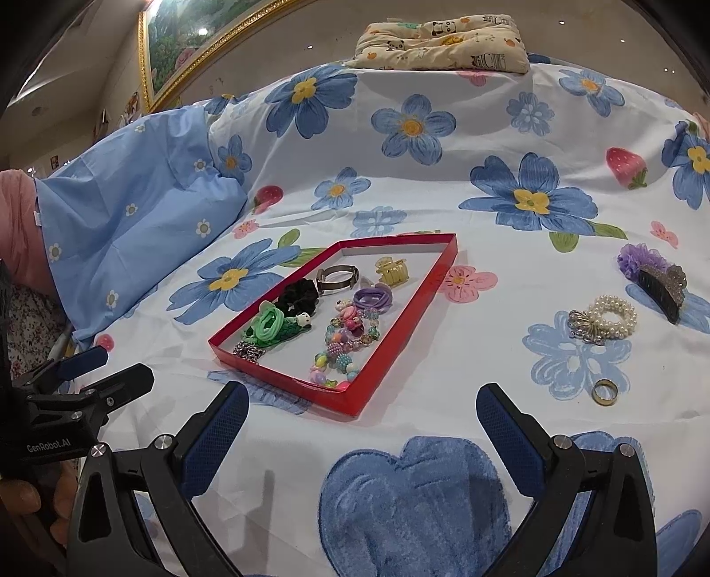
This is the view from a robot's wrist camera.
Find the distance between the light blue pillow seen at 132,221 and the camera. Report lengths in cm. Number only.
58.0
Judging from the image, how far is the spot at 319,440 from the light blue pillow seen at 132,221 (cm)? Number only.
85.8
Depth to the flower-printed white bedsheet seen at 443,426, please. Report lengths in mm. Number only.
160
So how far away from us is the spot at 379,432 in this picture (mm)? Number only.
167
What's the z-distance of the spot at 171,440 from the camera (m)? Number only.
0.063
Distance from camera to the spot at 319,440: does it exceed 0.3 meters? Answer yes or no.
no
